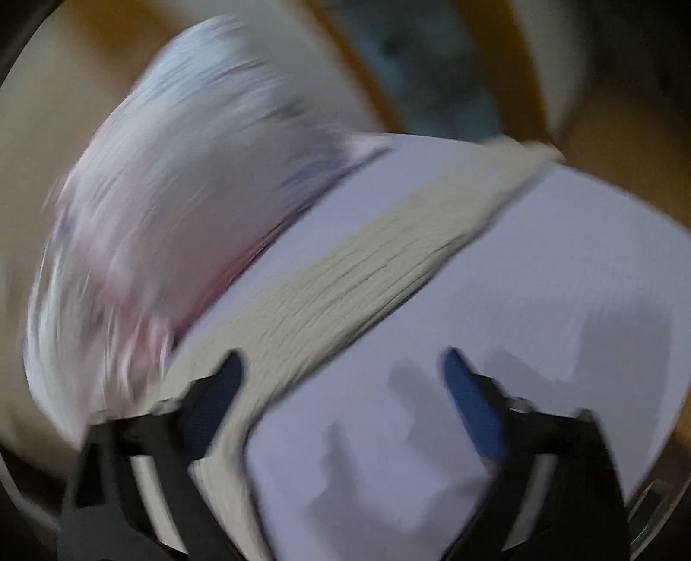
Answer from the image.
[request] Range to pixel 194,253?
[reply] 32.8 centimeters
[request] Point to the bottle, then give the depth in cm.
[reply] no bottle visible
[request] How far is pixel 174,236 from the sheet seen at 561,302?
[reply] 40.9 centimeters
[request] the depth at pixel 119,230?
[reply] 27.3 centimeters
